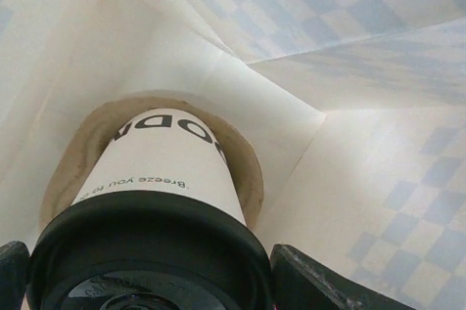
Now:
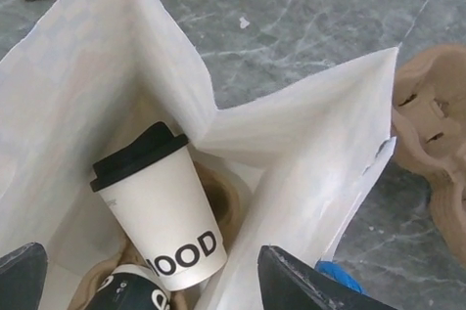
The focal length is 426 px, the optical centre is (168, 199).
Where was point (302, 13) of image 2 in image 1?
out of view
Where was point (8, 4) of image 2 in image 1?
out of view
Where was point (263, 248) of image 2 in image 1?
on the gripper
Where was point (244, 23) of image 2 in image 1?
out of view
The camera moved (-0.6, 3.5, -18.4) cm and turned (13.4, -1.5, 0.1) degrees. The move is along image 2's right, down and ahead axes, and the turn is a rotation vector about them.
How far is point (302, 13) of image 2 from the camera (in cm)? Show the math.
Match in image 1: out of view, so can't triangulate
Estimated depth ≈ 46.6 cm
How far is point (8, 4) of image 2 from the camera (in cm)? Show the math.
Match in image 1: out of view, so can't triangulate
Estimated depth ≈ 47.9 cm
